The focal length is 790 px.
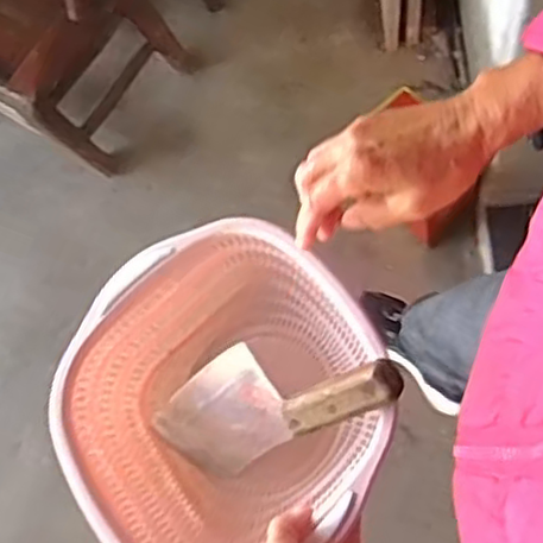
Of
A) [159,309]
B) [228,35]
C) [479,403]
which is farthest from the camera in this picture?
[228,35]

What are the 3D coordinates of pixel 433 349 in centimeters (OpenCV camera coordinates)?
(18.7, 9.0, 93.0)

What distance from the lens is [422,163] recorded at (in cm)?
46.7

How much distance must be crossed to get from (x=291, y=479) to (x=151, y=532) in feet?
0.364

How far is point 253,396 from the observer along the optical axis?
0.615m

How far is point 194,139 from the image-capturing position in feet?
5.530

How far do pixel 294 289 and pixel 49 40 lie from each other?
2.961 ft

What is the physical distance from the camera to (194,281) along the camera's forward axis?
0.686 meters

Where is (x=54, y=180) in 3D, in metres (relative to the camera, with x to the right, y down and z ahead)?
(-0.449, -0.200, 1.760)

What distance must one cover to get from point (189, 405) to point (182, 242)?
5.03 inches

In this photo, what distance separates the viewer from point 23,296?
5.721 ft

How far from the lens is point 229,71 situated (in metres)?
1.802

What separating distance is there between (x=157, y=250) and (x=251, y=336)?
0.124 m

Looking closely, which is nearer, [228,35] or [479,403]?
[479,403]

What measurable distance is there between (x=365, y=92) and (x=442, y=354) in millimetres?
927

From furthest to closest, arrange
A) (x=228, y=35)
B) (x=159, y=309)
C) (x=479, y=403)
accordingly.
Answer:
(x=228, y=35)
(x=159, y=309)
(x=479, y=403)

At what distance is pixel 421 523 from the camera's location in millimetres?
1474

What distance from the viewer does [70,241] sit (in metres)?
1.740

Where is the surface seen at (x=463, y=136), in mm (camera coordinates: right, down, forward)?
(114, -80, 457)

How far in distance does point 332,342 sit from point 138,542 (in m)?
0.197

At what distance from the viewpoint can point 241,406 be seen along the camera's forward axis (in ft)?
2.075
